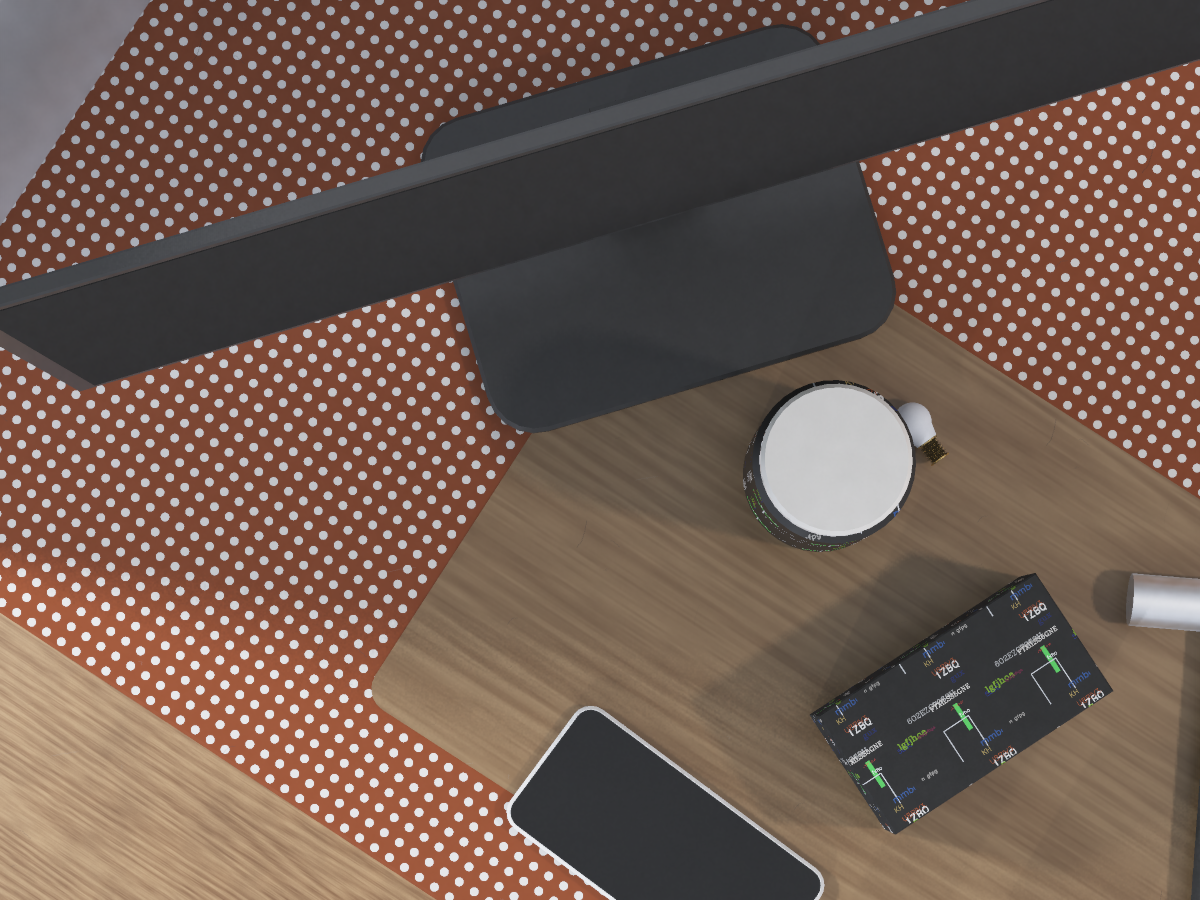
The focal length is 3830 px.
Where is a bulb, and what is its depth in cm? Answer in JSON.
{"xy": [922, 431], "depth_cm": 197.1}
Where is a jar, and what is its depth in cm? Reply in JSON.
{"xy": [829, 466], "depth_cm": 183.9}
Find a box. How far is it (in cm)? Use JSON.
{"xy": [961, 703], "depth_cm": 190.5}
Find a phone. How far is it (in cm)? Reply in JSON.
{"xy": [648, 823], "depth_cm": 196.8}
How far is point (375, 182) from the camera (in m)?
1.541
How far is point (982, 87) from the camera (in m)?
1.769
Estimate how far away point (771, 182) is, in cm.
189.6
